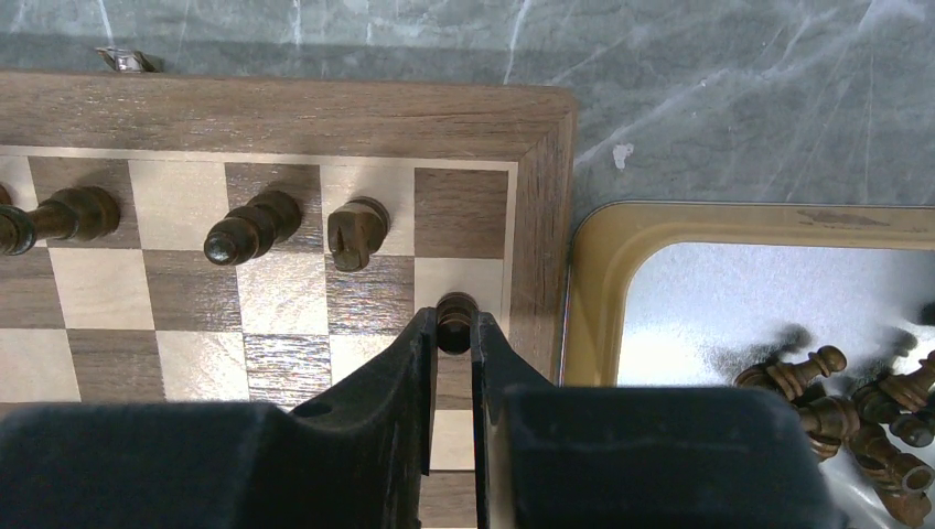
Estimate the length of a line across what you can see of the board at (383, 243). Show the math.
Actual size ~ 17.4 cm
Edges: (47, 243), (565, 243)
Size in the image = 565 - 47 = 518 px
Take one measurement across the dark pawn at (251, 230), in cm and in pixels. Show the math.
Actual size ~ 1.4 cm
Edges: (238, 207), (265, 253)
Size in the image = sqrt((265 - 238)**2 + (253 - 207)**2) = 53 px
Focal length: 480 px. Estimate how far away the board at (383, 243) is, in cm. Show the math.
Depth = focal length * actual size / size in the image = 480 * 17.4 / 518 = 16.1 cm
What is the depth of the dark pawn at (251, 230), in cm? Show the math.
Depth = focal length * actual size / size in the image = 480 * 1.4 / 53 = 12.7 cm
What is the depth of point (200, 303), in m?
0.166
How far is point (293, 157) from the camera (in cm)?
15.4
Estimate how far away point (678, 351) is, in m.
0.204
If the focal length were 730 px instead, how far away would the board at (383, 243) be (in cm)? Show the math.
Depth = focal length * actual size / size in the image = 730 * 17.4 / 518 = 24.5 cm
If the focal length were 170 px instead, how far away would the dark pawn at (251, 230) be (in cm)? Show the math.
Depth = focal length * actual size / size in the image = 170 * 1.4 / 53 = 4.5 cm
